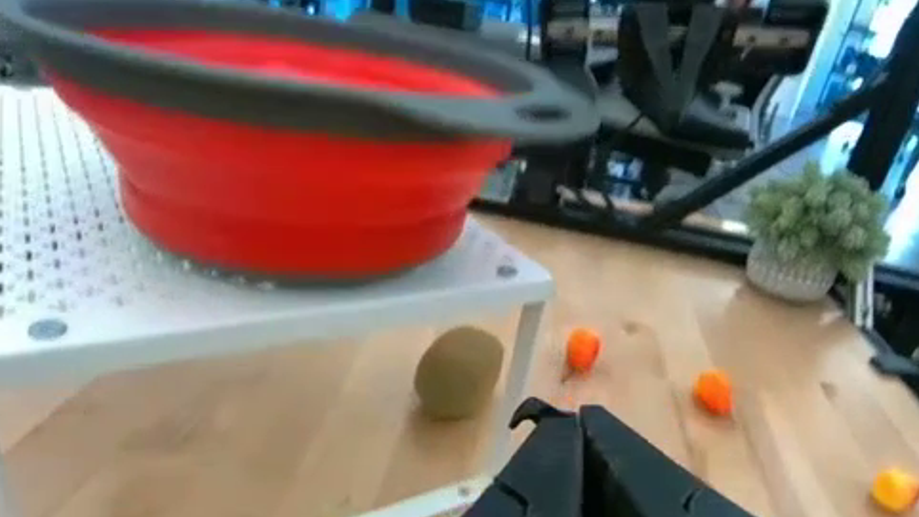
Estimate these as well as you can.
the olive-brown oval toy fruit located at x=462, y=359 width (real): 1.9 inches.
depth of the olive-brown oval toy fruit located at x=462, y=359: 15.2 inches.
